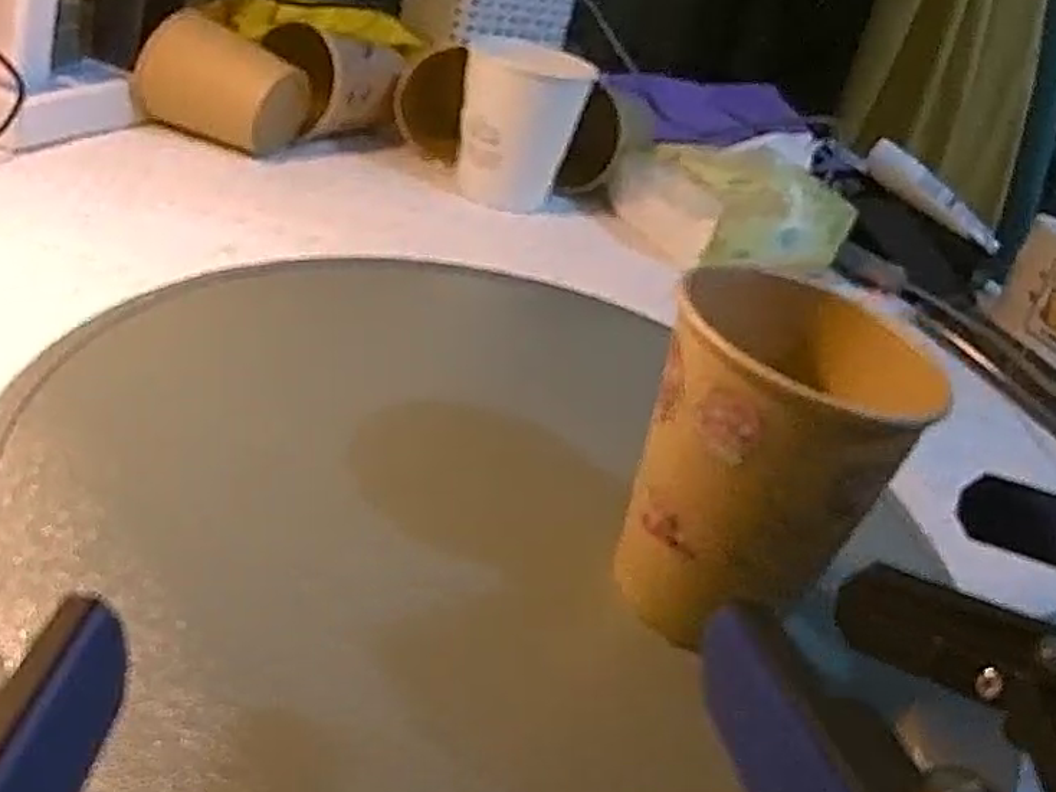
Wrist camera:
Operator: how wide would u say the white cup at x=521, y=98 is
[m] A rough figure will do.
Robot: I'd estimate 0.06 m.
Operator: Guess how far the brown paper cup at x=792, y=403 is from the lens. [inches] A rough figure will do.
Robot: It's roughly 7 in from the lens.
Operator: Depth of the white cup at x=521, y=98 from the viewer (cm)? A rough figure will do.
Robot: Roughly 45 cm.
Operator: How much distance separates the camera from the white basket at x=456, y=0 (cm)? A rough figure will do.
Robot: Maybe 58 cm.
